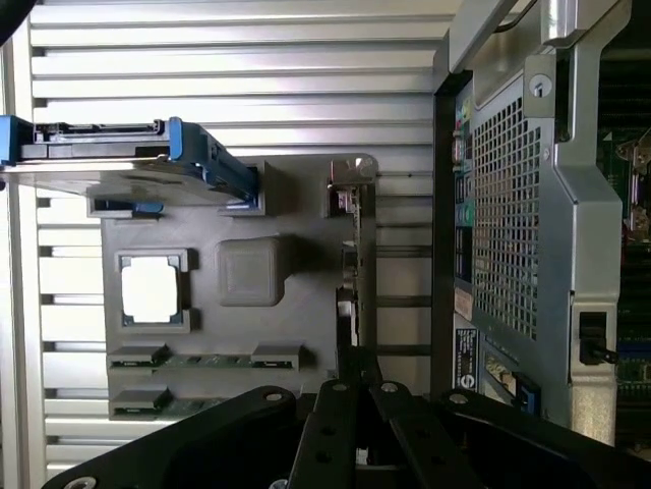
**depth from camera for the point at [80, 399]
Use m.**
0.334 m.

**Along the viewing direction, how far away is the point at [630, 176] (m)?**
0.284 m.

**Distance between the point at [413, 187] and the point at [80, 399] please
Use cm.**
32.7 cm.

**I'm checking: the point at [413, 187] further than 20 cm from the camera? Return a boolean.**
True

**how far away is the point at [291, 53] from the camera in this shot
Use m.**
0.313 m.

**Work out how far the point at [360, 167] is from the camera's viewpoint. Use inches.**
7.4 in.

